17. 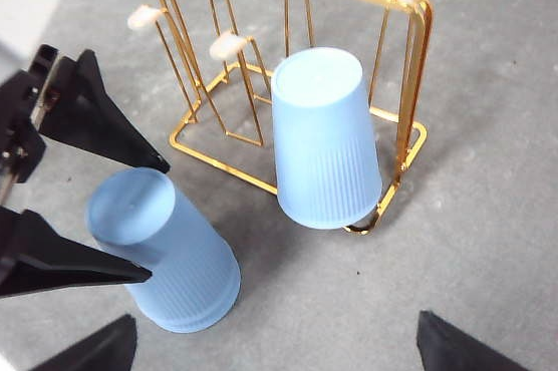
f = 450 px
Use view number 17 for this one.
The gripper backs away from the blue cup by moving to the right.
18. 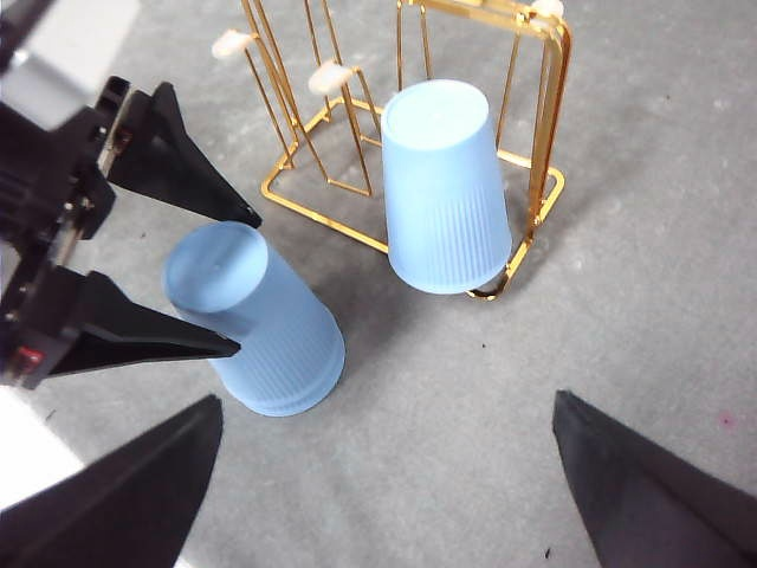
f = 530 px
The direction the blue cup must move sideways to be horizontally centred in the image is right.
